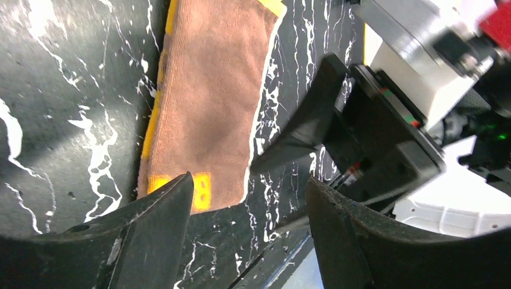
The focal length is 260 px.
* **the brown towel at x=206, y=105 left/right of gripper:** left
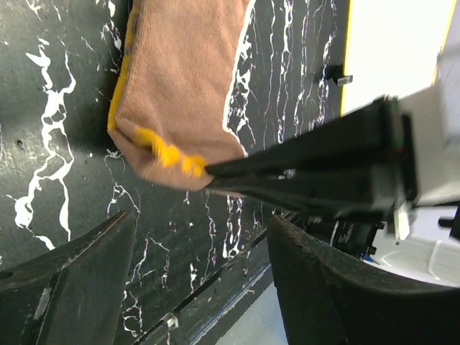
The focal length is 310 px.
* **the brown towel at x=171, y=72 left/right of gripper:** left
